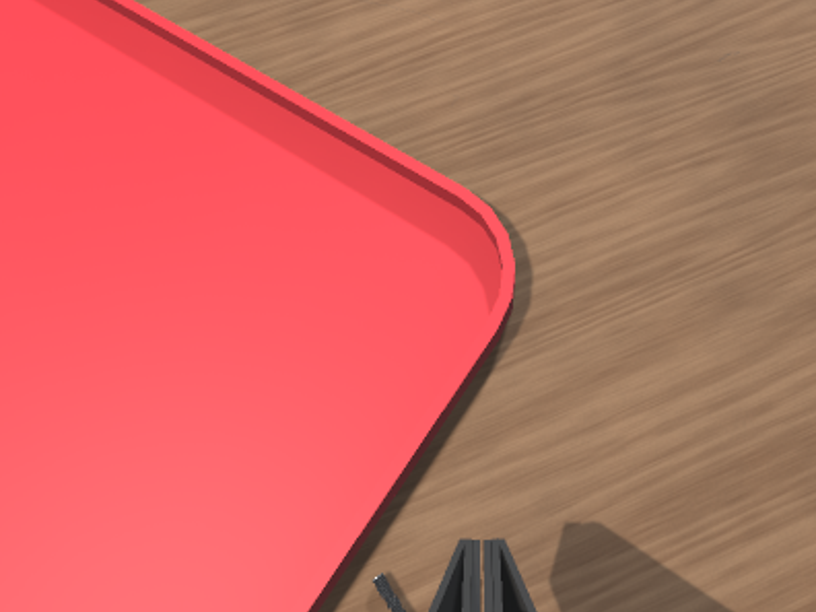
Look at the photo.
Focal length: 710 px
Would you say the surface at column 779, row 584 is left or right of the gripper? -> right
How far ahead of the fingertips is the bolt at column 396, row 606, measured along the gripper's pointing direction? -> ~32 millimetres
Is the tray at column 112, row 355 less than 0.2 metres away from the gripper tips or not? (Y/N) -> Y
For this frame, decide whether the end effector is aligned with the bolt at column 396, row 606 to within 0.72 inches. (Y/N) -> N
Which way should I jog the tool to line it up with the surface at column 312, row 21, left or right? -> left
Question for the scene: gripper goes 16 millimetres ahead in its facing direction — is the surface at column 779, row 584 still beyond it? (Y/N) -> Y
